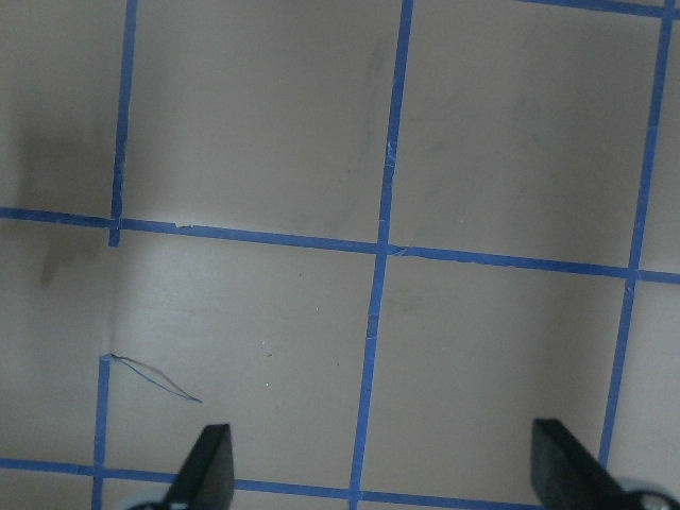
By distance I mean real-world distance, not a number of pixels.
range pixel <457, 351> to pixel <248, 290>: 0.205 m
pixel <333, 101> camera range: 0.446 m
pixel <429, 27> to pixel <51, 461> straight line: 0.538 m
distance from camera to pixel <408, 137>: 0.451 m
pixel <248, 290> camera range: 0.460 m
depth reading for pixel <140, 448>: 0.471 m
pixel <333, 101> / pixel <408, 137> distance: 0.076 m
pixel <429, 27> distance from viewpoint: 0.442 m
